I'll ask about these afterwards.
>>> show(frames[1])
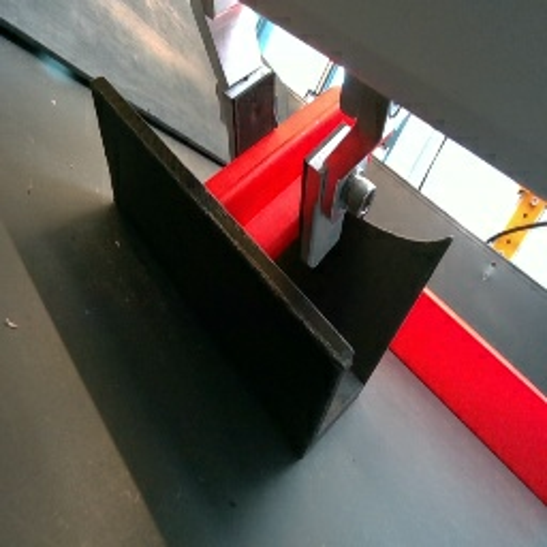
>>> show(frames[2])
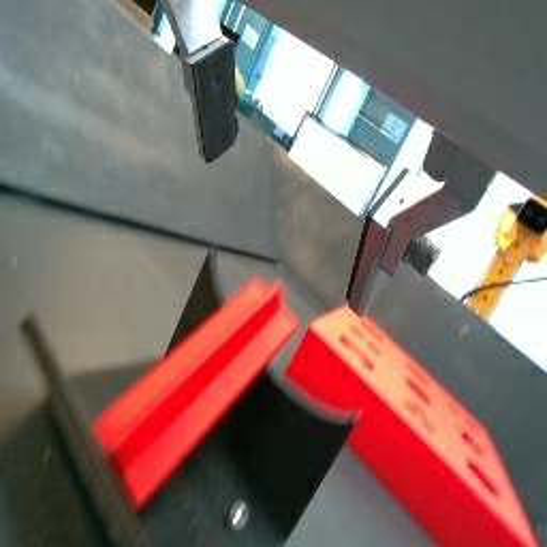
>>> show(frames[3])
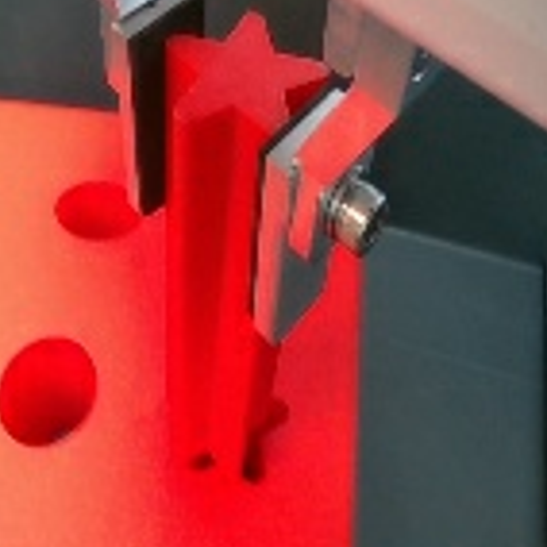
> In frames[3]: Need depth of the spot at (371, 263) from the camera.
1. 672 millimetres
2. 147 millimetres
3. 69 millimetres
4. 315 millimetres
4
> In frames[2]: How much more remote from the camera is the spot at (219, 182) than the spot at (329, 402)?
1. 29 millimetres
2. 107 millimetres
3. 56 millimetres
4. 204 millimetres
4
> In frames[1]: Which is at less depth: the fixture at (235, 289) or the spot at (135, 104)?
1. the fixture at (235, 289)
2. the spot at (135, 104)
1
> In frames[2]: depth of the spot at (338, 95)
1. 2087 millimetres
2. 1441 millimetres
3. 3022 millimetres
3
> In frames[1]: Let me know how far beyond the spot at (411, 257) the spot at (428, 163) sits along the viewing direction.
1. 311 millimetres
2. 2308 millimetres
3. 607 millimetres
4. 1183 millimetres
2
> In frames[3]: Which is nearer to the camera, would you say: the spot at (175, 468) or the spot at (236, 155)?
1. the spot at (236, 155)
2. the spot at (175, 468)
1
